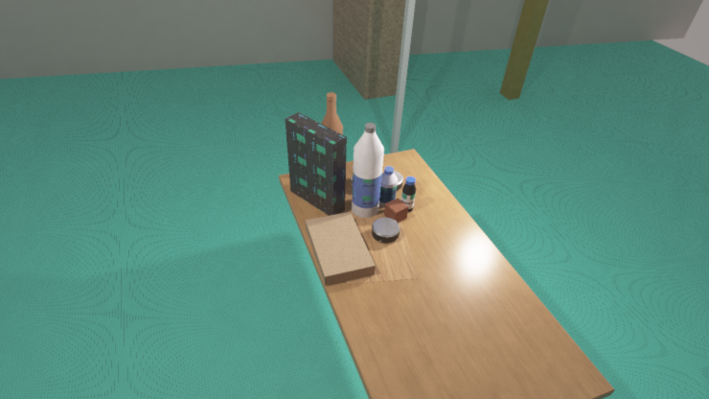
Looking at this photo, what's the depth of the bottle at (x=388, y=186)? I need it in cm.
143 centimeters.

What is the depth value of the box at (x=339, y=248)? I need it in cm.
128 centimeters.

Along the viewing direction, how far away is the spot at pixel (x=345, y=142)? I need it in cm.
129 centimeters.

